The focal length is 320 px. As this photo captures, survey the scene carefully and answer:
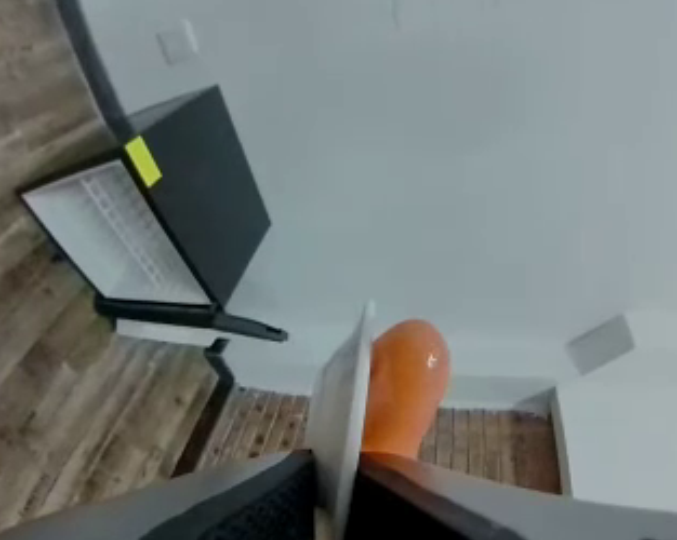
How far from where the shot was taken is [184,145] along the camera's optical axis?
1.986 ft

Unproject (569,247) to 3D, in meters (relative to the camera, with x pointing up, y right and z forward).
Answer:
(0.073, 0.656, 0.829)

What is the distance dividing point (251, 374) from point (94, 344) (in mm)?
682

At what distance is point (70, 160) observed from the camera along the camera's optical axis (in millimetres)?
554

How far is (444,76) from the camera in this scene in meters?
0.647

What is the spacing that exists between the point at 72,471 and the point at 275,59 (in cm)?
127.8

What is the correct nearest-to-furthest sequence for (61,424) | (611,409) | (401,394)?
(401,394), (61,424), (611,409)

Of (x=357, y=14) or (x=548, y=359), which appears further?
(x=548, y=359)

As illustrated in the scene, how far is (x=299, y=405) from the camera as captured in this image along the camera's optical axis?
129.2 centimetres

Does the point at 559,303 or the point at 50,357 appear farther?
the point at 559,303

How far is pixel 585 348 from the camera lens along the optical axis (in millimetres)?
989

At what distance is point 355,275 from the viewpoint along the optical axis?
106.6 cm

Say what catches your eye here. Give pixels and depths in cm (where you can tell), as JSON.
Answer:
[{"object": "plate", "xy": [336, 405]}, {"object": "carrot", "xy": [399, 392], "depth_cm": 10.6}]

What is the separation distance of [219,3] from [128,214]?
1.785 ft

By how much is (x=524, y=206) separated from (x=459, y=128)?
0.270 metres

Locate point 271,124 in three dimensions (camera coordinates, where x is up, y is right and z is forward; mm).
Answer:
(376, -167, 792)

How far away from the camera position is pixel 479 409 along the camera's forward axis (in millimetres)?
1146

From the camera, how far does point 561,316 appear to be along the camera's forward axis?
0.989 metres
